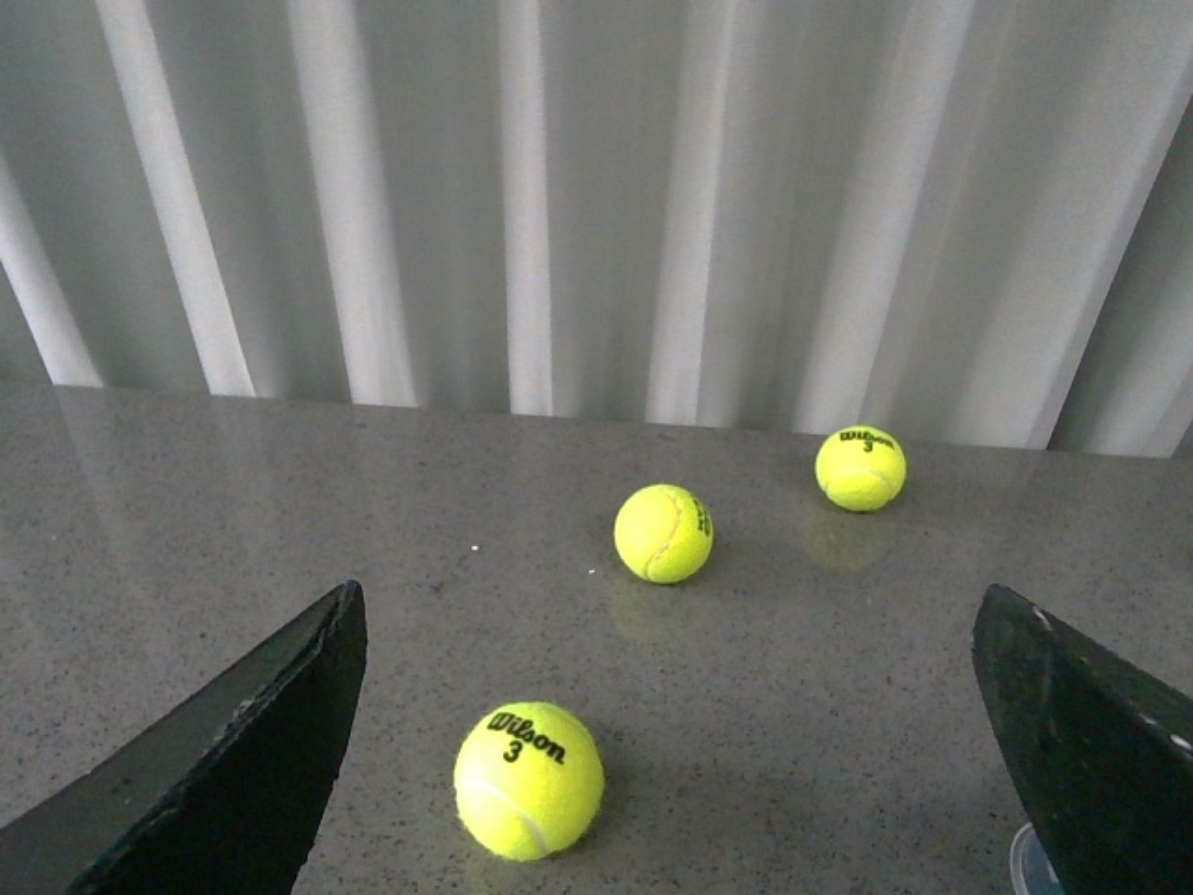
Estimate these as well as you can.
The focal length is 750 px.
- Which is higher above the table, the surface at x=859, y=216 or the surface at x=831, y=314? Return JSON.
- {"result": "surface at x=859, y=216"}
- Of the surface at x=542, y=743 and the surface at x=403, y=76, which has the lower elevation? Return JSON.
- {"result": "surface at x=542, y=743"}
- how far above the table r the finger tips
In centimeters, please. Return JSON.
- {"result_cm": 26.0}
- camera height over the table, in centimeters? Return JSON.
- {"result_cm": 32.9}
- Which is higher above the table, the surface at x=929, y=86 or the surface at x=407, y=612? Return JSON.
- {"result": "surface at x=929, y=86"}
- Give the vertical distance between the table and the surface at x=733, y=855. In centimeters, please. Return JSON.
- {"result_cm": 0.0}
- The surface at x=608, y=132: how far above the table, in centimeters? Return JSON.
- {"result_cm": 25.5}
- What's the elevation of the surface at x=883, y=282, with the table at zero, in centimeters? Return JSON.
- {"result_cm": 15.5}
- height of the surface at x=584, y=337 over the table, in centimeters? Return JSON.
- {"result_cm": 8.2}
